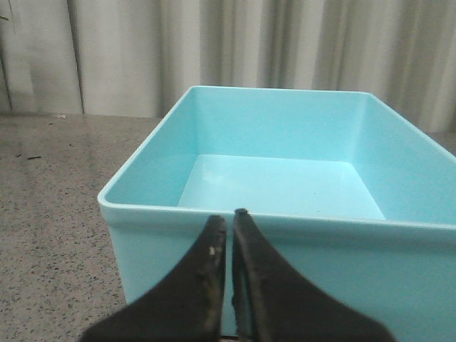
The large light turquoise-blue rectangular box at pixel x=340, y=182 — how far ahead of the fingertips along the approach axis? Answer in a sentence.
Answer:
The along-axis distance from the fingertips to the large light turquoise-blue rectangular box works out to 0.293 m.
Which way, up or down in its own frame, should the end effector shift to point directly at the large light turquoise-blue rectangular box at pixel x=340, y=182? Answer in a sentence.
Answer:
For pointing at the large light turquoise-blue rectangular box at pixel x=340, y=182, the required vertical shift in the gripper's frame is down.
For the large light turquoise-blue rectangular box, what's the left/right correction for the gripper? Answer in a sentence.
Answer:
The lateral offset of the large light turquoise-blue rectangular box from the gripper fingertips is 0.142 m to the right.
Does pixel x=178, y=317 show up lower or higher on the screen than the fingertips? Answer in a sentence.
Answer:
Pixel x=178, y=317 is lower in the shot.
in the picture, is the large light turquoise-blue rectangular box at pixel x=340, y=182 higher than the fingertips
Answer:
Yes.
